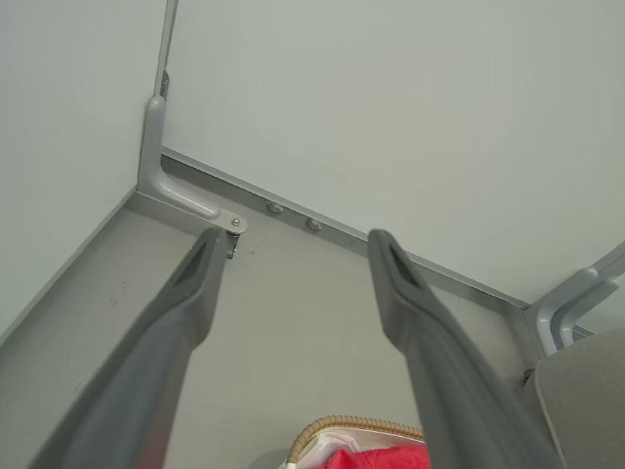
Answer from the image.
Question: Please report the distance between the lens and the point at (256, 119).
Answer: roughly 60.9 cm

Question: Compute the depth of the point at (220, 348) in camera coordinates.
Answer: roughly 53.9 cm

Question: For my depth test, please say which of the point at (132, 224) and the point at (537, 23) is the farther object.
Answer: the point at (132, 224)

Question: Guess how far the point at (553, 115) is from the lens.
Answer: roughly 56.9 cm

